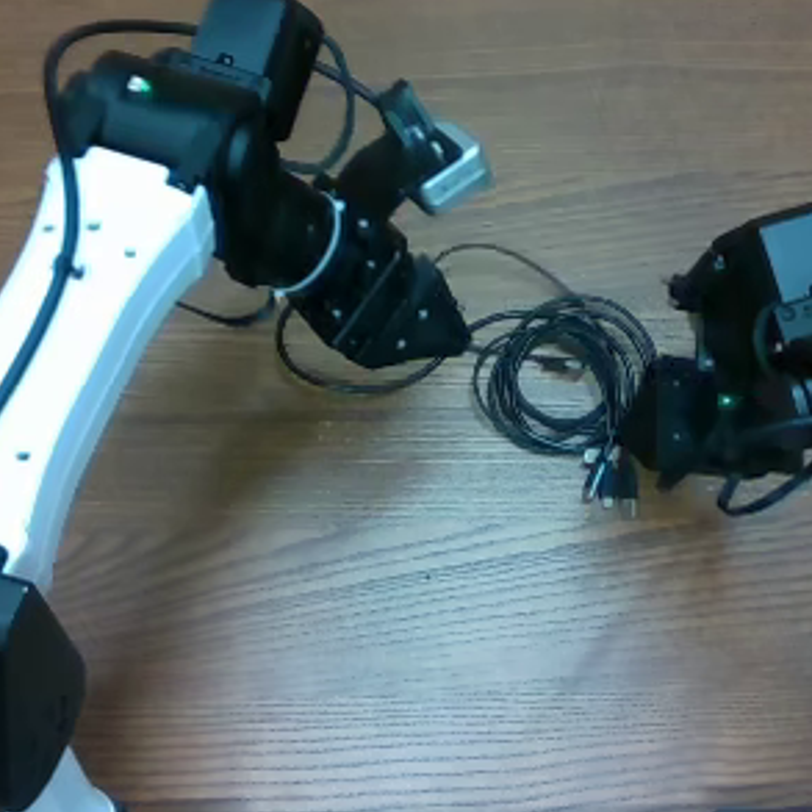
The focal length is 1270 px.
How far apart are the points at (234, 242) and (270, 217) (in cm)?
2.1
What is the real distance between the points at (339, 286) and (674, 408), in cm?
22.1
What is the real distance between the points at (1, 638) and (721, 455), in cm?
45.7
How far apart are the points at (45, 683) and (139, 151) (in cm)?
21.1
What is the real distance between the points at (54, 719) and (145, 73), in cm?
26.5
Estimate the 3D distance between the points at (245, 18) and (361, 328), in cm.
16.4
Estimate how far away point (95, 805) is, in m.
0.66
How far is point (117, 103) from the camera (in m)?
0.53
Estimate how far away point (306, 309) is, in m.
0.68
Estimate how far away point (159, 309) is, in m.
0.52
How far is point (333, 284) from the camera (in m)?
0.66
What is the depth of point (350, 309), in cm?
65.0
